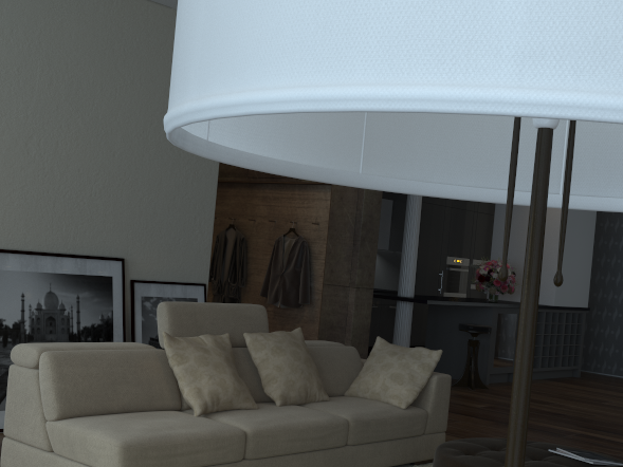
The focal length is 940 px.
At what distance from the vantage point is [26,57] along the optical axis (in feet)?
20.3

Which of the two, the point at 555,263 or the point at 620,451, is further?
the point at 555,263

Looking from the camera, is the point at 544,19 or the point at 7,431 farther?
the point at 7,431

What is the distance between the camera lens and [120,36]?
6693 mm

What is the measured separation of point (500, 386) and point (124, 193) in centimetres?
551

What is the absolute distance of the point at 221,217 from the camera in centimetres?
1018

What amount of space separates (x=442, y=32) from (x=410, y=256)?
9502mm

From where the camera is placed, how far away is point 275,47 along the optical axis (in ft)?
2.07

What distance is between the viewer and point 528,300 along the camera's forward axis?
0.86m

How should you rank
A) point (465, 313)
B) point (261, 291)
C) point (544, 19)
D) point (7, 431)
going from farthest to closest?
point (465, 313) > point (261, 291) > point (7, 431) > point (544, 19)

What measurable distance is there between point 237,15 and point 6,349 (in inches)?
227

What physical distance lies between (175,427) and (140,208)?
266 cm

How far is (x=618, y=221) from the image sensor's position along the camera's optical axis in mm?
12945

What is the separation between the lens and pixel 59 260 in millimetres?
6396

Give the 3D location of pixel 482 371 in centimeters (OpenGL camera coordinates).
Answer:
(196, -158, -1058)

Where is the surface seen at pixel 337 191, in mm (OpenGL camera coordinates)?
(254, 396, -8933)

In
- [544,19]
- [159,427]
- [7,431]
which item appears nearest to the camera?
[544,19]

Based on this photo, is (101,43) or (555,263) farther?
(555,263)

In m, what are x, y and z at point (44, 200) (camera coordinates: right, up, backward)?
(-1.76, 0.22, -6.32)

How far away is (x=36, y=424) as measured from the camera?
463 centimetres

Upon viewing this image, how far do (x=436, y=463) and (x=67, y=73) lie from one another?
3624 millimetres

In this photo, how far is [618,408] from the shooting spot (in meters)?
9.47

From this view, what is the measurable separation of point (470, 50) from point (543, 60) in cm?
4
